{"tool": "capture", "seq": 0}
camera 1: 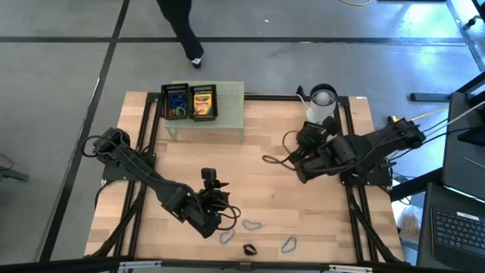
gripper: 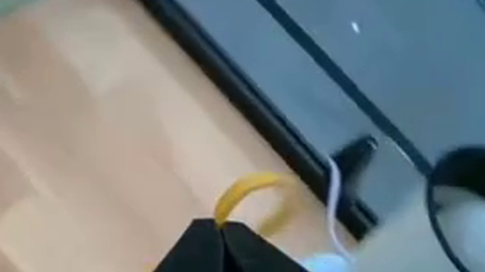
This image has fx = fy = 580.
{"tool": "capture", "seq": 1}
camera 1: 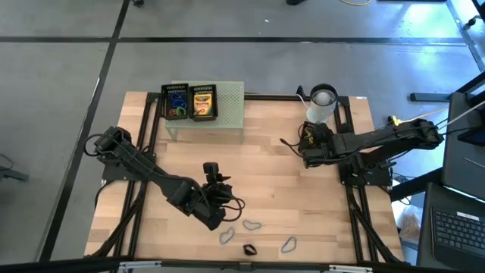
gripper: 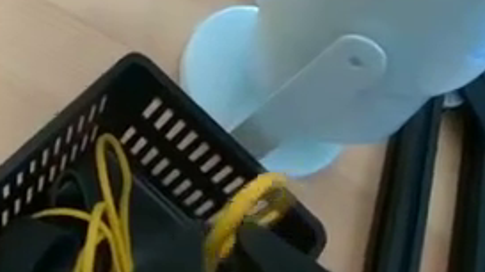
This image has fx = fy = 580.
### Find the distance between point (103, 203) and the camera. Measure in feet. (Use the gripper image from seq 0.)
1.3

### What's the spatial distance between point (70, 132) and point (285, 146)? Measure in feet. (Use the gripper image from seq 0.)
0.6

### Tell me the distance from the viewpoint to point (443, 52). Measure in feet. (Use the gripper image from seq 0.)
8.0

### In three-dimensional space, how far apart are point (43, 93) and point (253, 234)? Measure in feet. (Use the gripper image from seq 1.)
0.6

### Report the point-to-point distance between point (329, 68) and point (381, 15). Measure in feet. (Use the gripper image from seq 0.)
1.4

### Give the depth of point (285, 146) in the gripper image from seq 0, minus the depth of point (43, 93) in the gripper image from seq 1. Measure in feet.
0.8

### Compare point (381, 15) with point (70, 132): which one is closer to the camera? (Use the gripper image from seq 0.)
point (70, 132)

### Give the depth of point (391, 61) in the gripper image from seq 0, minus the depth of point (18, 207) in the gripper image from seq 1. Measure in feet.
6.6

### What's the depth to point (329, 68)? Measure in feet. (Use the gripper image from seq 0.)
6.7

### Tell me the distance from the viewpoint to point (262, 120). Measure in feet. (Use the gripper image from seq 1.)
0.8

